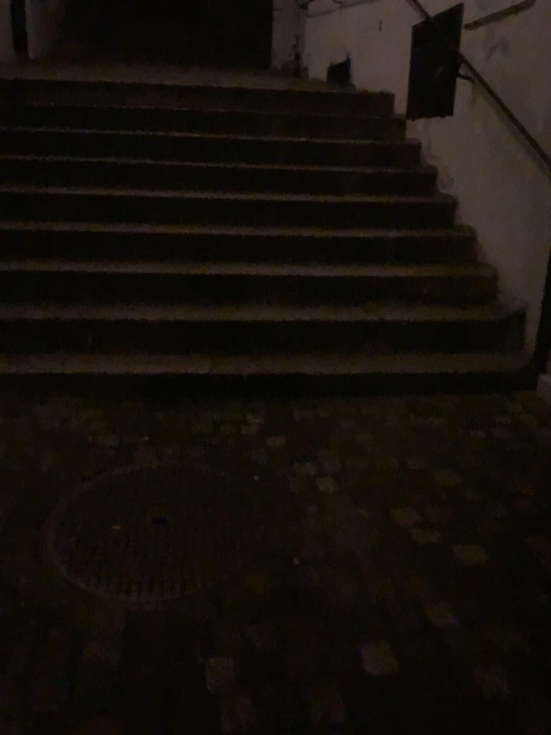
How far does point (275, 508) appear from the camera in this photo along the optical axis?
2088 millimetres

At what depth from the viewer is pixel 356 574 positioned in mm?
1772

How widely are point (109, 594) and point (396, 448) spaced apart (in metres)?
1.22

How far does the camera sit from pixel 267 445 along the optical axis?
2461mm

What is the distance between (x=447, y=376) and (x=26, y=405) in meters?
1.87

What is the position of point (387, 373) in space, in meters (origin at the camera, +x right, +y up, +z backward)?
(0.53, -0.06, -2.88)

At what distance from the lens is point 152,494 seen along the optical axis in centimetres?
214

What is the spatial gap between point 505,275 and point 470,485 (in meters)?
1.51

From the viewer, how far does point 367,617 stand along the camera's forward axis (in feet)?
5.31

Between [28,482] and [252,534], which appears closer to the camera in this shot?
[252,534]

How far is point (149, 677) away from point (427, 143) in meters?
3.74

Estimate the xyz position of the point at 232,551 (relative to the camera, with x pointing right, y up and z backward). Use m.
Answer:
(-0.13, -0.59, -1.88)

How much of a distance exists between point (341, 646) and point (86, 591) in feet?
2.31

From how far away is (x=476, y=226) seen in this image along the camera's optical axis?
11.6 ft

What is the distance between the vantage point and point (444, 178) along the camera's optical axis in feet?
12.8

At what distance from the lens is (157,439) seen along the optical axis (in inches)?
97.0

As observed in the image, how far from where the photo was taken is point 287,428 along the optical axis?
8.45 ft

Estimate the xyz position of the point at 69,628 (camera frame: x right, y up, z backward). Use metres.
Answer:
(-0.52, -0.68, -1.57)

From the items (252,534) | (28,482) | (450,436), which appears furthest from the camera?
(450,436)

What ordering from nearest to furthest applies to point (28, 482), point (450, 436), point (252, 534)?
point (252, 534) < point (28, 482) < point (450, 436)

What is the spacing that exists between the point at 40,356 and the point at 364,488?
1.59 metres

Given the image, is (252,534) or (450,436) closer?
(252,534)
